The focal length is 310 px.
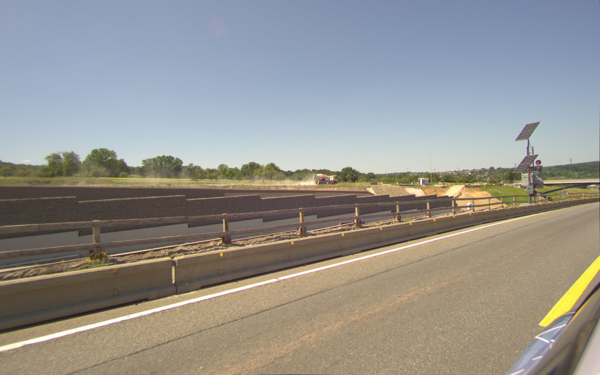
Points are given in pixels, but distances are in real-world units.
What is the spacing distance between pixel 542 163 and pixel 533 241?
1969 centimetres

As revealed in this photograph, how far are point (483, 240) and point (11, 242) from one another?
33018mm

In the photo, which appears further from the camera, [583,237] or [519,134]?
[519,134]

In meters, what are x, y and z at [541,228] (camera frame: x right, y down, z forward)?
(8.29, 1.46, 10.46)

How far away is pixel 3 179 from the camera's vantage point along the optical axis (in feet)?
198

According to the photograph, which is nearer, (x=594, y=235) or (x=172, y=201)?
(x=594, y=235)

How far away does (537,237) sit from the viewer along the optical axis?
889cm

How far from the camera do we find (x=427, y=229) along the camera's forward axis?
9.64 metres

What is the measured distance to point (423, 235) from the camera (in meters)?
9.32

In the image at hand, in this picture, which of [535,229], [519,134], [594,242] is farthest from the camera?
[519,134]

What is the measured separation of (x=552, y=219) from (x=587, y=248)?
7.16m

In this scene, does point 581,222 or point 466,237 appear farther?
point 581,222

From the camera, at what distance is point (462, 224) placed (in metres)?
11.2

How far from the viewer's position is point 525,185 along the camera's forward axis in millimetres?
24273

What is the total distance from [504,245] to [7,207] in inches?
1327

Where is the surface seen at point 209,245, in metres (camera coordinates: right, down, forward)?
(-8.77, 5.99, 31.42)

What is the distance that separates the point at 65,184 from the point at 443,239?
79101 millimetres

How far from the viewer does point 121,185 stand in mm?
75881

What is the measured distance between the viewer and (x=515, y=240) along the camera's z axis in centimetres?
840

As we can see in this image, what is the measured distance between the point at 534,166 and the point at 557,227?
15988mm

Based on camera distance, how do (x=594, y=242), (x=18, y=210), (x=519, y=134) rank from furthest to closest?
(x=18, y=210)
(x=519, y=134)
(x=594, y=242)

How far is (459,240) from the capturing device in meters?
8.41

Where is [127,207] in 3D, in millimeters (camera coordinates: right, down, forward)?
(-16862, 2249, 30950)
